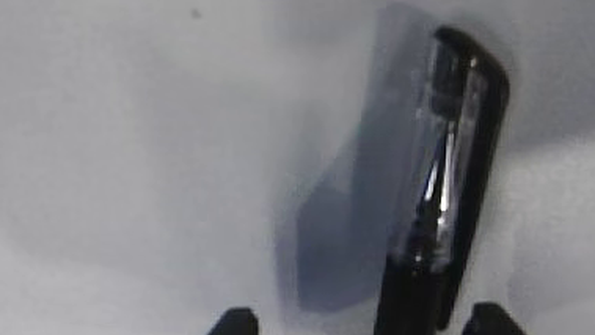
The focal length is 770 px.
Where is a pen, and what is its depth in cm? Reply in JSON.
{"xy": [463, 95], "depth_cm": 11.1}
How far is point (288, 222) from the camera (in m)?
0.129
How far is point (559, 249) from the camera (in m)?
0.129
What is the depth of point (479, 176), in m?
0.119
